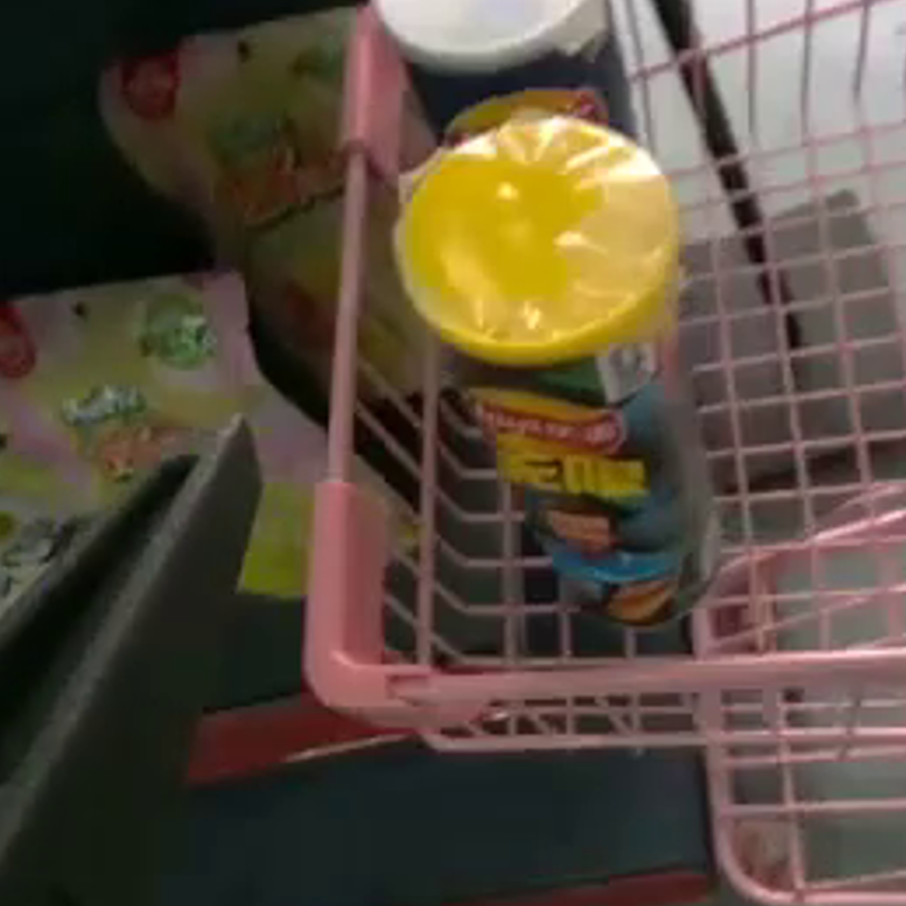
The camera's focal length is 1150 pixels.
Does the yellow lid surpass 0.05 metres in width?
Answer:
yes
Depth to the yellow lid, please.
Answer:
roughly 0.27 metres
